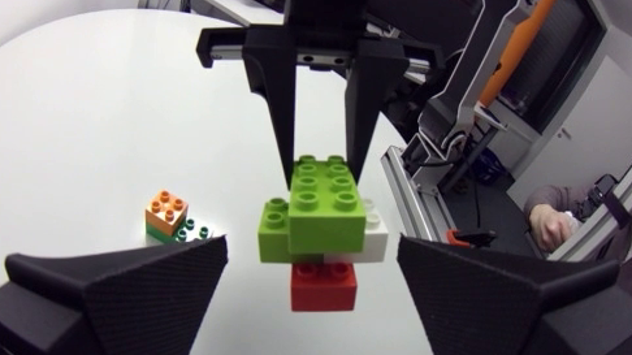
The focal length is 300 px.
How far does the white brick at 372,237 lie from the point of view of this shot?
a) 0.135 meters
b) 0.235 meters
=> a
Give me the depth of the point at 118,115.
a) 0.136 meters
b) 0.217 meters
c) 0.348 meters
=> c
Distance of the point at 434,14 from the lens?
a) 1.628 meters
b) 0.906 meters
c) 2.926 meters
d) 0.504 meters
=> a
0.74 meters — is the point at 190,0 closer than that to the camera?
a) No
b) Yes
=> a
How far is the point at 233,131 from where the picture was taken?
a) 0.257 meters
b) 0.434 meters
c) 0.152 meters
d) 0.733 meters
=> b
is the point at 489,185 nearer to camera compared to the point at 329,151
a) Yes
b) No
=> b
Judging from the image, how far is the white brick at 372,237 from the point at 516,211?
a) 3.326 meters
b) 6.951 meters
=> a
